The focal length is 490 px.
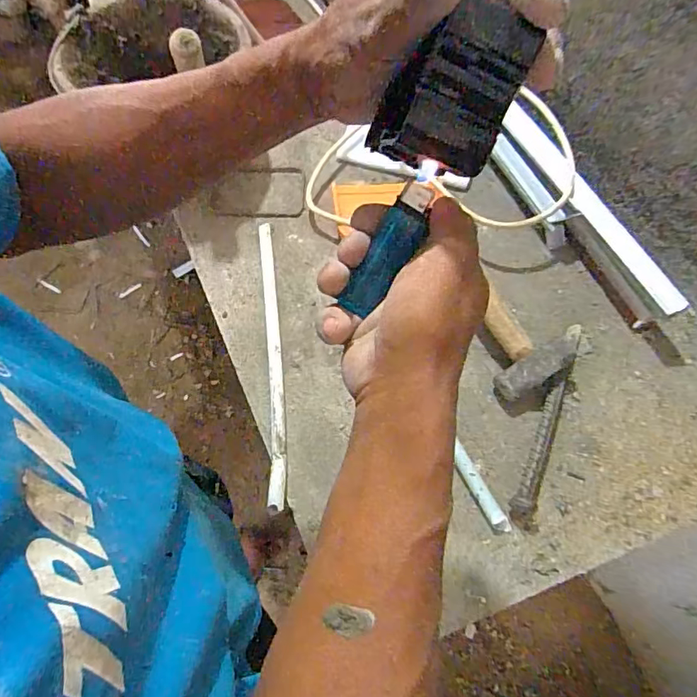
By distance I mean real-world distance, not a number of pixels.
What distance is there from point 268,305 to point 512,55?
1.529 ft

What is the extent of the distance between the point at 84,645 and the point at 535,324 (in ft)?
2.015

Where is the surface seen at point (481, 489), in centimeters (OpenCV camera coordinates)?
(14.5, 15.7, 55.4)

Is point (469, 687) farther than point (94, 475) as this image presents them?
Yes

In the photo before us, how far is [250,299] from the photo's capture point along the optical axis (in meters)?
0.670

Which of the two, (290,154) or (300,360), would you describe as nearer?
(300,360)

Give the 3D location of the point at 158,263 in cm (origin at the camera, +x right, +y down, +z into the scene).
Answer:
(-58.9, -26.1, 148.0)

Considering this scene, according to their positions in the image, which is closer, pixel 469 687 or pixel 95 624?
pixel 95 624

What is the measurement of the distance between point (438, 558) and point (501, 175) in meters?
0.652

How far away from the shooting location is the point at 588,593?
3.566 feet

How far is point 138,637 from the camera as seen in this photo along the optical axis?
0.233 m

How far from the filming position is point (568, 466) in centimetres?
58.3

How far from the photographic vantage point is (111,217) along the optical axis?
345mm

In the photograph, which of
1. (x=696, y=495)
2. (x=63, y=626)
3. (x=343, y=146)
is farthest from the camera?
(x=343, y=146)

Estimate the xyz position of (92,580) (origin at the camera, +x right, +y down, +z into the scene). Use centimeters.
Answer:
(-11.7, 10.6, 21.2)

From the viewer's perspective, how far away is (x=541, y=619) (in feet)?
3.509

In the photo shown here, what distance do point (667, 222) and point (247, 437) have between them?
0.987 meters

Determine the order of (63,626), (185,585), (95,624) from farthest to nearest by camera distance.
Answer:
(185,585)
(95,624)
(63,626)

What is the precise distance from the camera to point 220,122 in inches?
12.10

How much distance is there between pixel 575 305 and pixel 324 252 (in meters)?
0.342

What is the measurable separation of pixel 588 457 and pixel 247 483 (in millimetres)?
829

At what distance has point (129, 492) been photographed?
294 mm

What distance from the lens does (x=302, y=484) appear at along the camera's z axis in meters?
0.564
